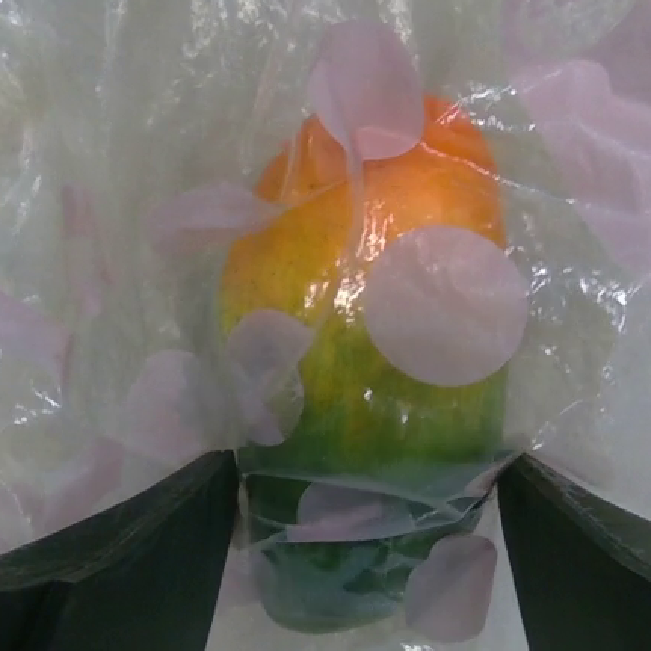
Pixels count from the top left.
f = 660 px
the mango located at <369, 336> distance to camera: 114 millimetres
